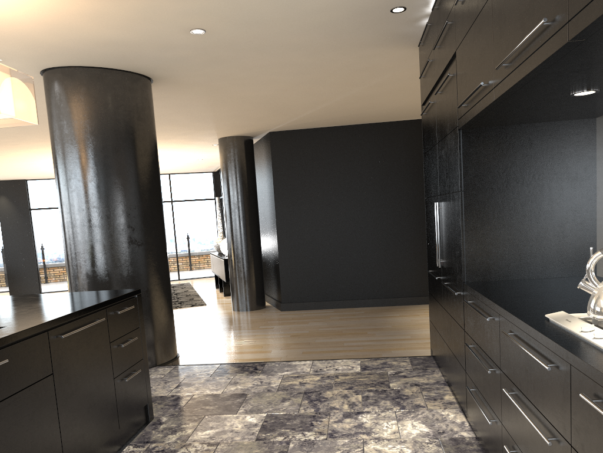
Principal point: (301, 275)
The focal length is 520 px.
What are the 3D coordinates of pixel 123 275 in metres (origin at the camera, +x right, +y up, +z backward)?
(-1.50, 0.01, -4.36)

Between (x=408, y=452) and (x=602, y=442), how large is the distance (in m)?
1.49

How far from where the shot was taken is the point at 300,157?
780 centimetres

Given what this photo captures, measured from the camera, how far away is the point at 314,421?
3132 millimetres

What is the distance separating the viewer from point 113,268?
4.32 metres

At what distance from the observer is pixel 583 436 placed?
137 cm

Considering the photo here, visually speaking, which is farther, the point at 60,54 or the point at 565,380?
the point at 60,54

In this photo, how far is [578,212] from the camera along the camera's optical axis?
2734mm

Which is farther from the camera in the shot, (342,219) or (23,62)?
(342,219)

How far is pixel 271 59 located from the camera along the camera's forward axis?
427cm

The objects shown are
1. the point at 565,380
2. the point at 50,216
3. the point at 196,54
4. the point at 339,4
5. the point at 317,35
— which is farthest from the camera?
the point at 50,216

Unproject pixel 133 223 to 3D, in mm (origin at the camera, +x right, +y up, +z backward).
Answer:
(-1422, 444, -4396)

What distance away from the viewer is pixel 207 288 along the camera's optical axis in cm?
1146

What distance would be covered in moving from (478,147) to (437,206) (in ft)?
2.41

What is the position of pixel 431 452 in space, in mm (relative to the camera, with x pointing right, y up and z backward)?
(661, -891, -2633)

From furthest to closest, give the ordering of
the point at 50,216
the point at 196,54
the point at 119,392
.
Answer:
the point at 50,216
the point at 196,54
the point at 119,392

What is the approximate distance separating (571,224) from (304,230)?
5.38 metres

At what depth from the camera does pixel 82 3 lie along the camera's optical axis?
9.73ft

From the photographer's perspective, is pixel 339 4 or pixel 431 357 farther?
pixel 431 357

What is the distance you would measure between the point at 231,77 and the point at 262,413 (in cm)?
304

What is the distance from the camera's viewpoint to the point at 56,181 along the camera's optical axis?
14.0 feet

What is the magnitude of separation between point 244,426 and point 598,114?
8.34 ft

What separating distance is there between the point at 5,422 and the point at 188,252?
38.5 feet
